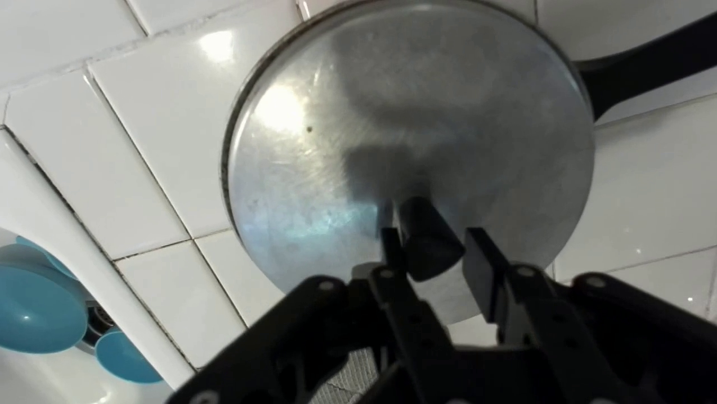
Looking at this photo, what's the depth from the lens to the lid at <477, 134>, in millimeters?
I'd say 155 millimeters.
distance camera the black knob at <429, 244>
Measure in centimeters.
Around 14.3 centimeters.
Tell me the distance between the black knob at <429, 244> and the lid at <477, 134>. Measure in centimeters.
They're about 4.6 centimeters apart.
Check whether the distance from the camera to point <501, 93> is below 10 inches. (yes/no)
Yes.
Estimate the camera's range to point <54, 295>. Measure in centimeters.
About 49.7 centimeters from the camera.
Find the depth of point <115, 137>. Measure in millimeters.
The camera is 227 millimeters from point <115, 137>.
